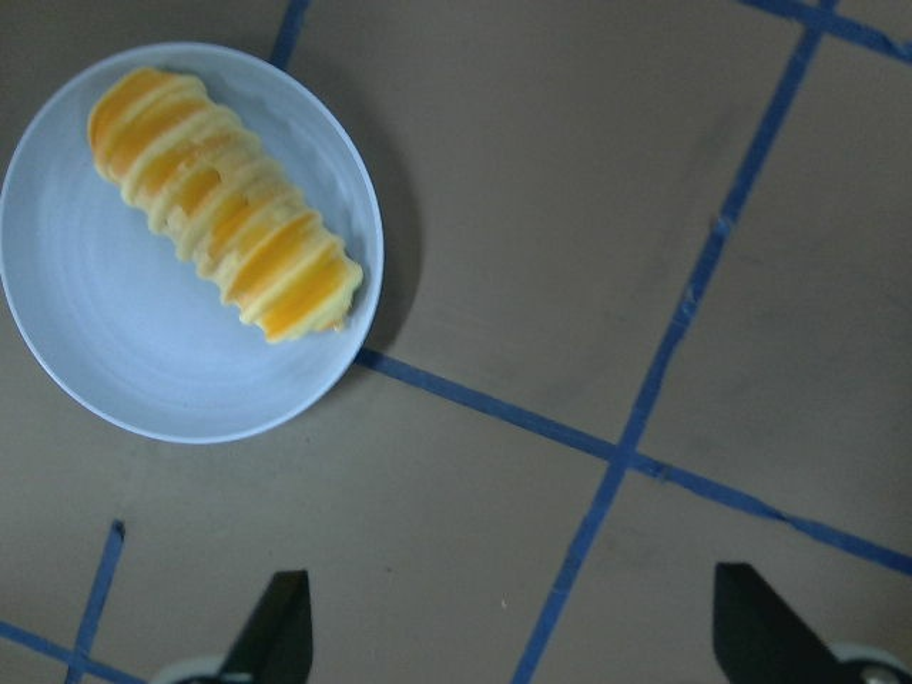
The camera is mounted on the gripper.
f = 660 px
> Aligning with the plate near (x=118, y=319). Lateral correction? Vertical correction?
left by 19.7 centimetres, up by 4.7 centimetres
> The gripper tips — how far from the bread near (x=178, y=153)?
24.8 centimetres
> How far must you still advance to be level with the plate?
20.5 centimetres
